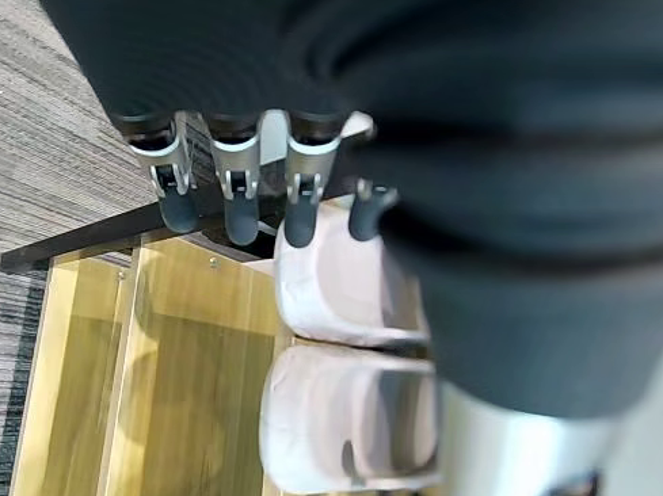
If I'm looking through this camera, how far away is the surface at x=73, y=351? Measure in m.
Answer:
0.470 m
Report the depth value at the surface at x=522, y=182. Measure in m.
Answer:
0.059 m
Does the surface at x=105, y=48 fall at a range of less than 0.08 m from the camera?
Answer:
yes
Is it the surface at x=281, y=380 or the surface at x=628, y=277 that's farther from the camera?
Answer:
the surface at x=281, y=380
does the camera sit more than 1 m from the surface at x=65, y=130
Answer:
no
